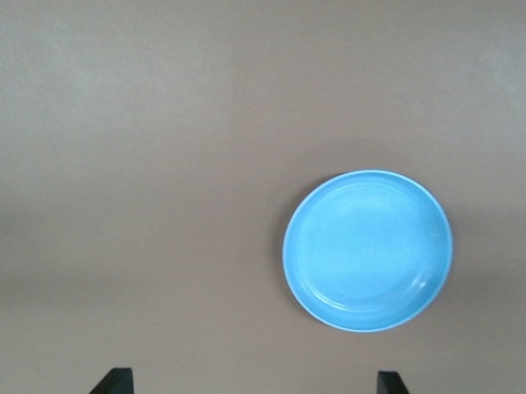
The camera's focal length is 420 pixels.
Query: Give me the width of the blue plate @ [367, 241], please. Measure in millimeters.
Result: roughly 196 millimeters
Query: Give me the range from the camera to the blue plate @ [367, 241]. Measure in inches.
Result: Looks like 19.4 inches.
